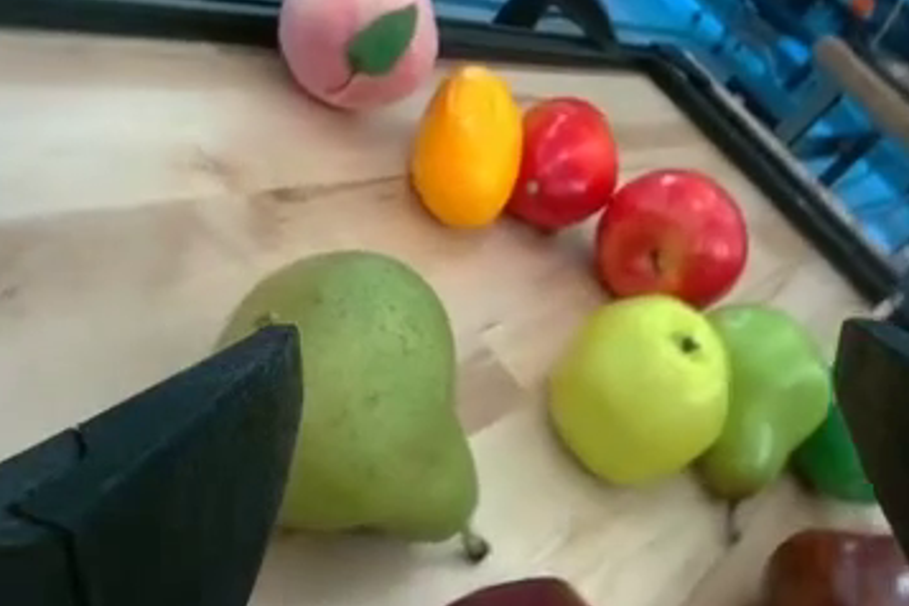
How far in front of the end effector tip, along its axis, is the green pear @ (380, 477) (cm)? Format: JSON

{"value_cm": 8.2}

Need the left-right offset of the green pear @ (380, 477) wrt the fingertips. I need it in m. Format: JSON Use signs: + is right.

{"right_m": -0.040}

